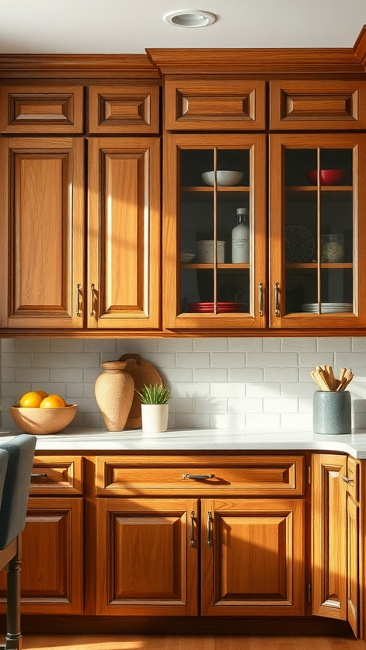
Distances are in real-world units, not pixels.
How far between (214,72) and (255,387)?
1.58 m

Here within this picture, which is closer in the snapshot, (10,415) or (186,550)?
(186,550)

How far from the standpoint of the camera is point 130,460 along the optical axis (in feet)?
11.2

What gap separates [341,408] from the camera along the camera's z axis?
3.66m

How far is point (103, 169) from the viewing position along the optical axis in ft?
12.2

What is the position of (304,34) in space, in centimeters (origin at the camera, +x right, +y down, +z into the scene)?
(54, -129, 343)

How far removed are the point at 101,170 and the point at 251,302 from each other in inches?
38.2

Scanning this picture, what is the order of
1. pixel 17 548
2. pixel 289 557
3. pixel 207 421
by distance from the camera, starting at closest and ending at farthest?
1. pixel 17 548
2. pixel 289 557
3. pixel 207 421

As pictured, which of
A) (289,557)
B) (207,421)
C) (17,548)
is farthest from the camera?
(207,421)

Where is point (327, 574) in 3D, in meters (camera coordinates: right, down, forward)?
(0.64, 1.10, 3.33)

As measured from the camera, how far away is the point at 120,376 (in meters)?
3.77

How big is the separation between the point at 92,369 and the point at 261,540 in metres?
1.29

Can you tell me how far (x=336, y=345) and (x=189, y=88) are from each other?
4.90 ft

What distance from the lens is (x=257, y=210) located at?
3655 mm

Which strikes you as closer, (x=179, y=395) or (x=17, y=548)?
(x=17, y=548)

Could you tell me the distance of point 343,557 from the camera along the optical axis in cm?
327

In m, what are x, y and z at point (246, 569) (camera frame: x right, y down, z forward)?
(0.28, 1.09, 3.37)

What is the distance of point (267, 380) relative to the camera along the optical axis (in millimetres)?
4004

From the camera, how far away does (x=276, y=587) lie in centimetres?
336

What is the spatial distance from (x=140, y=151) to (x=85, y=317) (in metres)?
0.85

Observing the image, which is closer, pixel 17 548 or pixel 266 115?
pixel 17 548

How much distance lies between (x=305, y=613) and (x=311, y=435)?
0.82m

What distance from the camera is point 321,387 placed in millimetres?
3704
